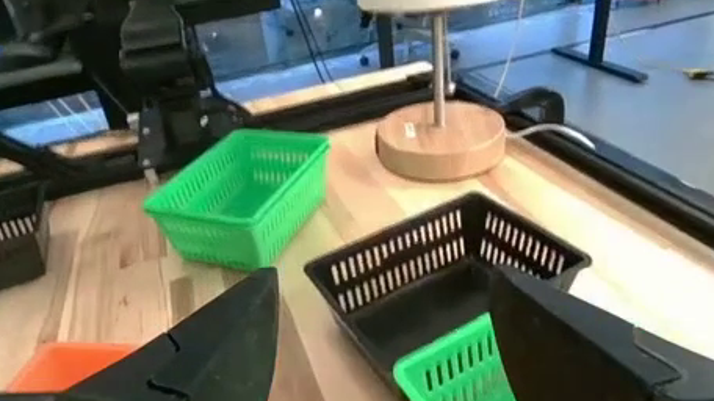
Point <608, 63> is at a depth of 117.5 in.
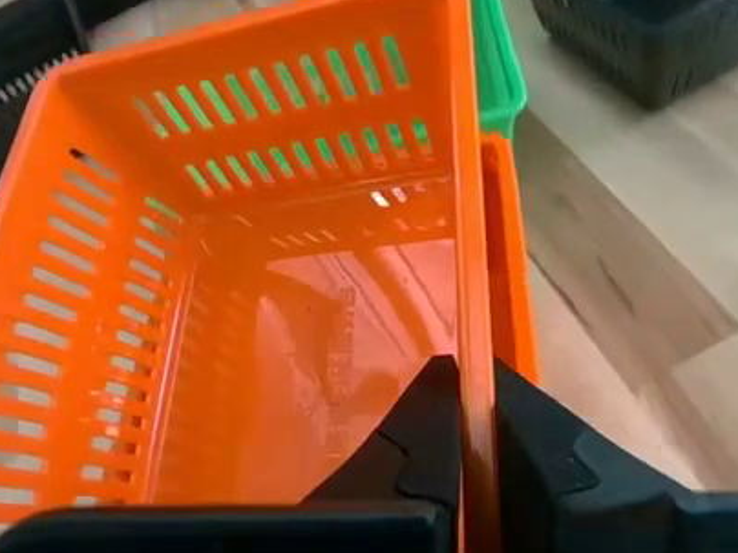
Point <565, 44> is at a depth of 11.3 in.
